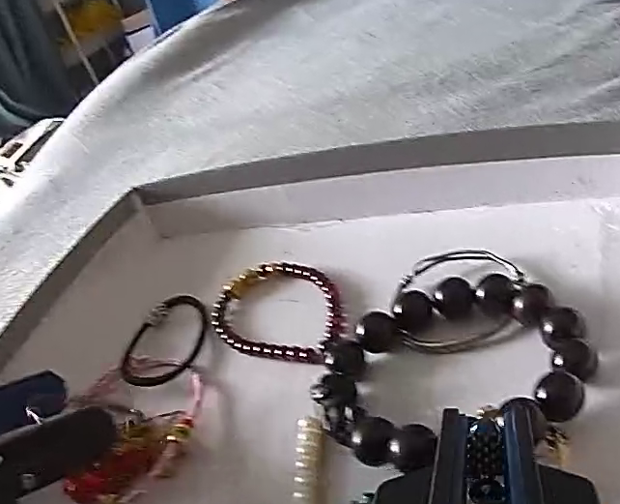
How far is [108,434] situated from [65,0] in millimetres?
2206

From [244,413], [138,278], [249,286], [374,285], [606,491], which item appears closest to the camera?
[606,491]

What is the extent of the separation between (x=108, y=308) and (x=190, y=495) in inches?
5.76

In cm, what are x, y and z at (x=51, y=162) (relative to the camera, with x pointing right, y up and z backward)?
(-27.8, 9.4, -58.2)

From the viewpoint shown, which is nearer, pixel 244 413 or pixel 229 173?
pixel 244 413

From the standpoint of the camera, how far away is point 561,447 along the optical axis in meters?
0.145

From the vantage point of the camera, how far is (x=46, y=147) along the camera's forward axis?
2.077 ft

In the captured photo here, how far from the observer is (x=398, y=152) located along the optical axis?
25.7cm

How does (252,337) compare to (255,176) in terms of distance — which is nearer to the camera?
(252,337)

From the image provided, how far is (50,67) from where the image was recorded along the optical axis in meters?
1.971

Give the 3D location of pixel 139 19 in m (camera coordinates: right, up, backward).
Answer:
(-0.647, 0.805, -1.951)

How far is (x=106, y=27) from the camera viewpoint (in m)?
2.083

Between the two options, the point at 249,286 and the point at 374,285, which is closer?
the point at 374,285

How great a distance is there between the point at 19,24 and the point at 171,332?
2.057 meters

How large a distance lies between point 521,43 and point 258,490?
1.256 feet

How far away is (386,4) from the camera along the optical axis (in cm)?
67.4

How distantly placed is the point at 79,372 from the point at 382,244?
0.159 metres

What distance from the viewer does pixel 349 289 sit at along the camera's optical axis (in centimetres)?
24.3

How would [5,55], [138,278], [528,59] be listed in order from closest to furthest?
[138,278] < [528,59] < [5,55]

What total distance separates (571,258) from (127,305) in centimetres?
21.9

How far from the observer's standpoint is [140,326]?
27.2 centimetres

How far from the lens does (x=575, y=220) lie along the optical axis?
0.220 metres

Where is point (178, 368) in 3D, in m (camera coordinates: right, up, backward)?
(-0.056, -0.046, -0.239)
